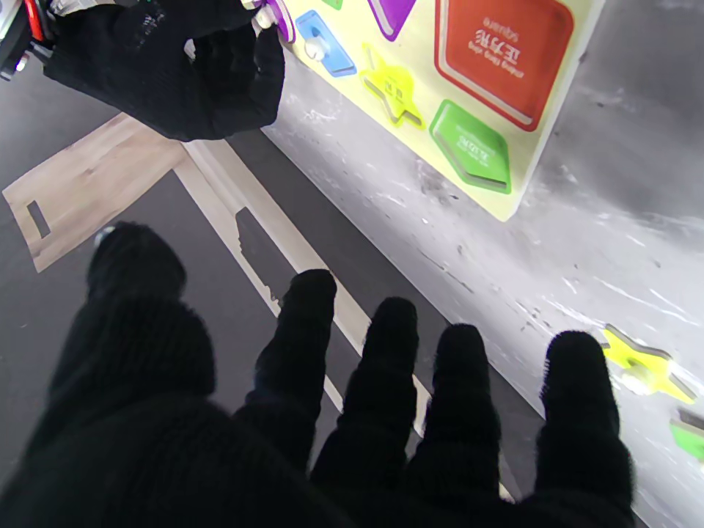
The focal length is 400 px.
Query: Does the gap between the lens and the spot at (511, 60) exceed 20 centimetres?
Result: no
Query: From the camera's point of view, is the spot at (594, 223) more than 8 centimetres away?
Result: yes
Query: Compare the depth of the spot at (322, 98) and the spot at (623, 284); which is closer to the camera? Answer in a sentence.
Result: Between the spot at (623, 284) and the spot at (322, 98), the nearer to the camera turns out to be the spot at (623, 284).
